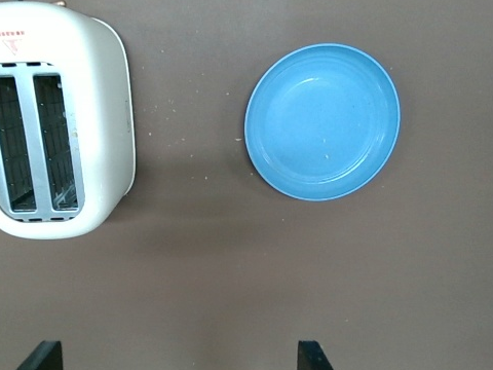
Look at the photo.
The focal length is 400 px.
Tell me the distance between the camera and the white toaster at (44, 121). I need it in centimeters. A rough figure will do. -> The depth is 38 cm.
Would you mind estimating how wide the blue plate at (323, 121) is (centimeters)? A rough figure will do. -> That'd be about 20 cm.
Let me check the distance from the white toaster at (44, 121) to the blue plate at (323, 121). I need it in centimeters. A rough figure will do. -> Estimated: 34 cm.
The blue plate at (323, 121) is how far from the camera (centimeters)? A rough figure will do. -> I'd estimate 52 cm.
